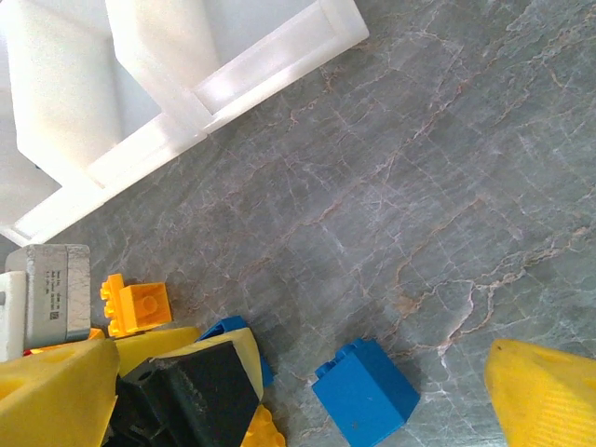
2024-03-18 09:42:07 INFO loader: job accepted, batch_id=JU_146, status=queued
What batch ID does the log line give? JU_146
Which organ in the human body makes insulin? The pancreas
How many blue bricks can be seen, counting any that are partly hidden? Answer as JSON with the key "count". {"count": 2}
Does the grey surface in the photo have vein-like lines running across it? Yes, vein-like lines run across the grey surface.
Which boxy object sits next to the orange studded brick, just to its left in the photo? A silver-grey box-shaped object is next to the orange brick.
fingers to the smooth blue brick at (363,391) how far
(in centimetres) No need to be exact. Distance from the fingertips to the smooth blue brick at (363,391): 10 cm.
